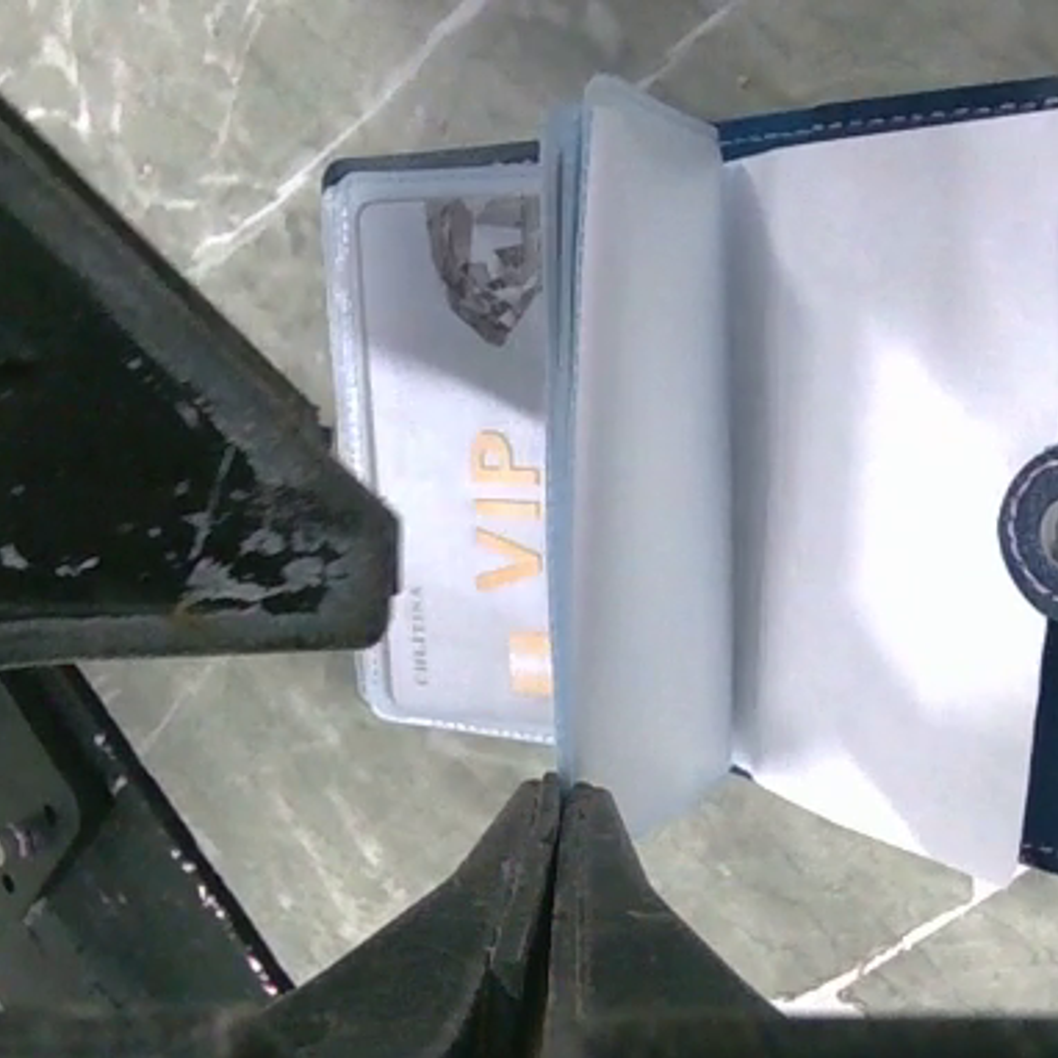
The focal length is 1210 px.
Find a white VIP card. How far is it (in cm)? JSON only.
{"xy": [436, 278], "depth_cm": 19.1}
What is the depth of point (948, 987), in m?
0.201
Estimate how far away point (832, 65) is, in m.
0.174
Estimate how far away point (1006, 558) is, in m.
0.150
